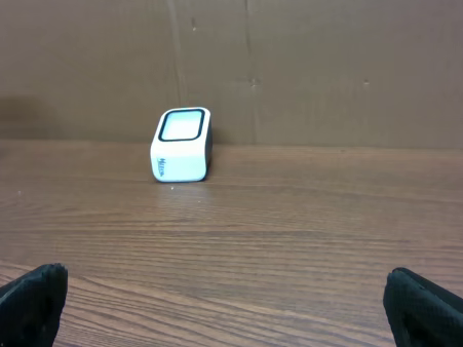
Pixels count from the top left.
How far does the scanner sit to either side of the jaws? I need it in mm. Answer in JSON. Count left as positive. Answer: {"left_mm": 75}
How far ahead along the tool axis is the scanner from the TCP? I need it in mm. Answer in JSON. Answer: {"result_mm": 416}
